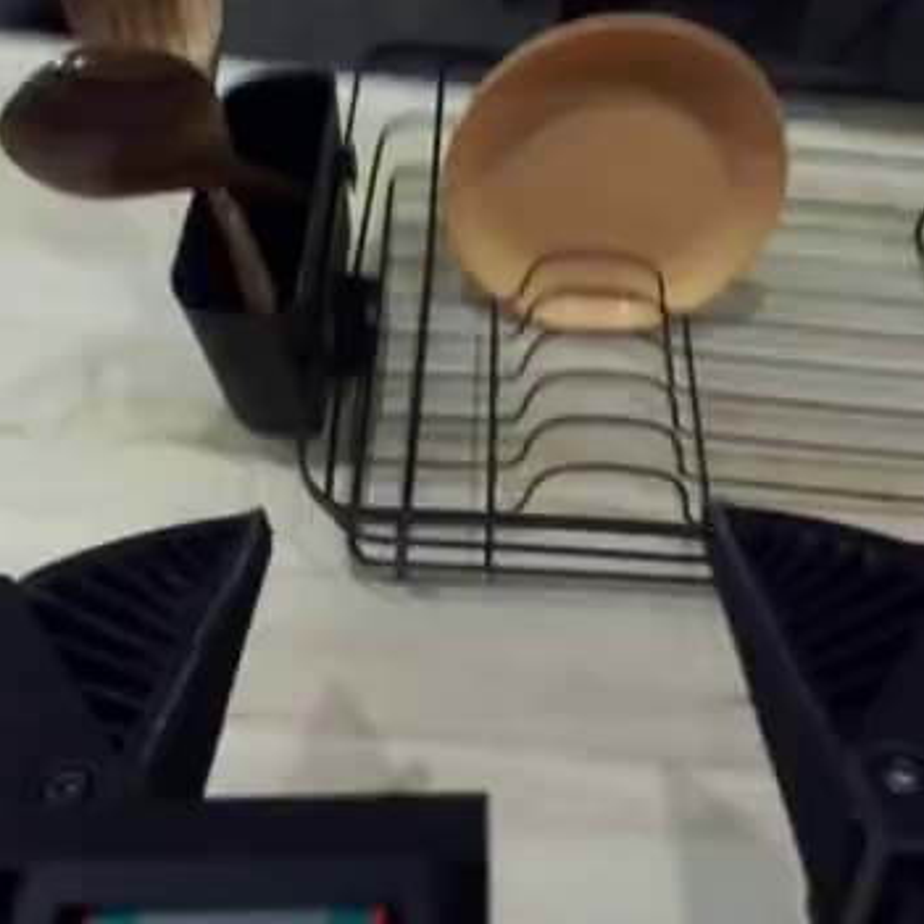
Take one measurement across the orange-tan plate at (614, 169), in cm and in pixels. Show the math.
Actual size ≈ 17.3 cm
Opposite edges: (446, 172), (785, 172)
Size in pixels = 785 − 446 = 339 px
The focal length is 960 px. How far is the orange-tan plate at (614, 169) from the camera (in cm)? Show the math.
Distance from the camera = focal length × actual size / size in pixels = 960 × 17.3 / 339 = 49.0 cm
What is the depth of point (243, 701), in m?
0.423
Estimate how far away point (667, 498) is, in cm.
49.4
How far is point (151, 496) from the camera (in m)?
0.472
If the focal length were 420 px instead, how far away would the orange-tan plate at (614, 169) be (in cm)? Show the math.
Distance from the camera = focal length × actual size / size in pixels = 420 × 17.3 / 339 = 21.4 cm
